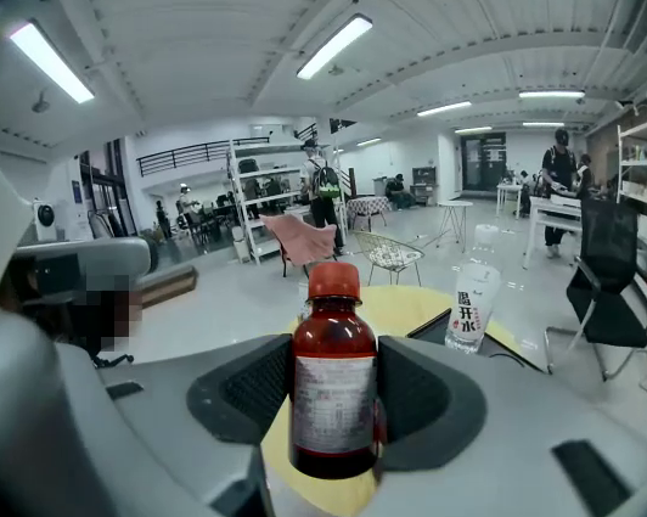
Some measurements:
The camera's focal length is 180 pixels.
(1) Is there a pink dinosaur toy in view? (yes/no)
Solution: no
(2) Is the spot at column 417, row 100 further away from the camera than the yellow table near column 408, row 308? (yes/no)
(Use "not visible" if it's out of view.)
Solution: yes
